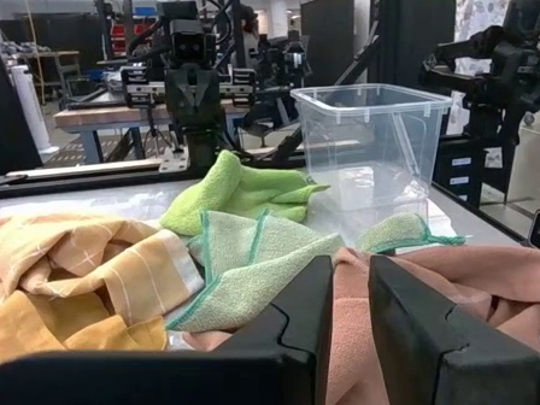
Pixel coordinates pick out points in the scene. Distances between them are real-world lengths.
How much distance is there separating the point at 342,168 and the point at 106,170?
0.503 metres

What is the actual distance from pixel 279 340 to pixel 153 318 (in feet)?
1.136

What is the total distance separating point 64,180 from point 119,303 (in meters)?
0.501

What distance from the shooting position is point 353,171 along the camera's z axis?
54.3cm

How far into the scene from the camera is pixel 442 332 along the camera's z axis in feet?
0.199

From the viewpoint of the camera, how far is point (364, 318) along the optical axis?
24.3 centimetres

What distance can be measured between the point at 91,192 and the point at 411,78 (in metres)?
0.656

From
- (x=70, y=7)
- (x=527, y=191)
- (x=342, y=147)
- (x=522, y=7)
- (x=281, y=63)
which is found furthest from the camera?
(x=70, y=7)

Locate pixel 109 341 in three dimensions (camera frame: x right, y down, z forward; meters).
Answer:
(-0.127, 0.112, 0.327)

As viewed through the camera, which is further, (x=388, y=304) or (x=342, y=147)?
(x=342, y=147)

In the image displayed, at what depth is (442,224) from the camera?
1.644ft

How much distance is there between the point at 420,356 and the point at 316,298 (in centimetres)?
2.2

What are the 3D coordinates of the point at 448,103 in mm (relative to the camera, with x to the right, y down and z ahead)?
(248, -138, 515)

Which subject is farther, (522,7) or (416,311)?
(522,7)

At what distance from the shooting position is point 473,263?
322 mm

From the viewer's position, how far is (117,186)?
754 millimetres

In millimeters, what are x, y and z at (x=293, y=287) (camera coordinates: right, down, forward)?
(5, 18, 83)

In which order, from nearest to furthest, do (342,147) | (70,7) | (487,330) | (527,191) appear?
(487,330), (342,147), (527,191), (70,7)

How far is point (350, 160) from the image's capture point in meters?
0.534

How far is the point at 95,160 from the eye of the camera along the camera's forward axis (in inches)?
71.88

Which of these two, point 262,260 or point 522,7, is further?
point 522,7

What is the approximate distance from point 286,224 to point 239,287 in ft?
0.321

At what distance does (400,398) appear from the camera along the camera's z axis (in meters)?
0.076
